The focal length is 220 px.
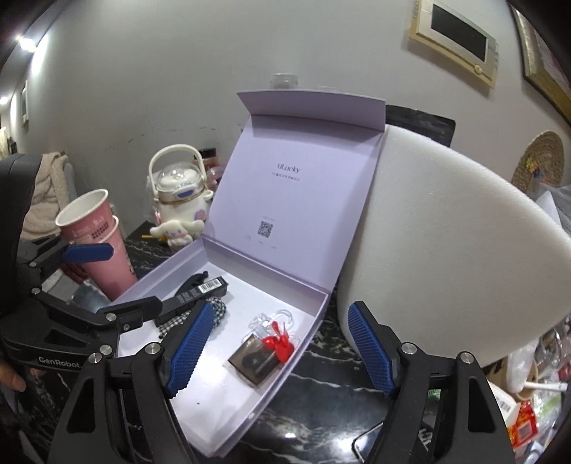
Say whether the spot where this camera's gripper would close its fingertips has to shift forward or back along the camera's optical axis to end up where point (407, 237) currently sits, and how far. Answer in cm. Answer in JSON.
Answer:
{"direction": "forward", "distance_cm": 4.2}

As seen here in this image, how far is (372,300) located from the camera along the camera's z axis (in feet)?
0.725

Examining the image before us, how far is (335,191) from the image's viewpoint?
0.861 feet

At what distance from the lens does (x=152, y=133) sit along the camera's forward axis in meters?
0.526

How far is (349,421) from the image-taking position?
0.176 metres

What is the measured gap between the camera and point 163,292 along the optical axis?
30.1cm

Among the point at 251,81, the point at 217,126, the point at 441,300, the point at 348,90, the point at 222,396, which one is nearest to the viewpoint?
the point at 441,300

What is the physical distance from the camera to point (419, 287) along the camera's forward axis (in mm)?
162

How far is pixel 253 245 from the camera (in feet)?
0.989

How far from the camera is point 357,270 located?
0.819 feet

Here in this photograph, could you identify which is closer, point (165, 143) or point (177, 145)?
point (177, 145)

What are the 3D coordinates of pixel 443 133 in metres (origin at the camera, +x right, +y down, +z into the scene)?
(0.195, -0.133, 0.188)

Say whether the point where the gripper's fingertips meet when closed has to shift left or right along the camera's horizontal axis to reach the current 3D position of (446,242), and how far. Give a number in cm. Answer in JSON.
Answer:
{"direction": "right", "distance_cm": 12.0}

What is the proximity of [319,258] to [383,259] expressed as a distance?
8.1 centimetres

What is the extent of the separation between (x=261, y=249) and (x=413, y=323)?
0.207 meters

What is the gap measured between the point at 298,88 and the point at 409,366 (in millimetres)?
495

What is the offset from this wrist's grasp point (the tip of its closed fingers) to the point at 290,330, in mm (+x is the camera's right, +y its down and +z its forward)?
(11, 77, 145)

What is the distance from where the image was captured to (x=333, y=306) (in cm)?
30.8

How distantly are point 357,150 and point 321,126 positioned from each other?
0.066 m

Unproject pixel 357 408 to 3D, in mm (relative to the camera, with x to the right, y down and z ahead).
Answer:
(86, 188, 188)

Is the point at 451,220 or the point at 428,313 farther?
the point at 428,313

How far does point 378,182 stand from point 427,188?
0.098 meters

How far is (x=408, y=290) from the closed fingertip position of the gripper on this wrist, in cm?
12.3

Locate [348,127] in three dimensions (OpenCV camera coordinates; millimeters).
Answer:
(91, -160, 263)

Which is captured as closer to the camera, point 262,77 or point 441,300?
point 441,300

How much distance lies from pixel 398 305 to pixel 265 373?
15.1 cm

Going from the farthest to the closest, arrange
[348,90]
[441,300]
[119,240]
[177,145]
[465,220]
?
[348,90]
[177,145]
[119,240]
[441,300]
[465,220]
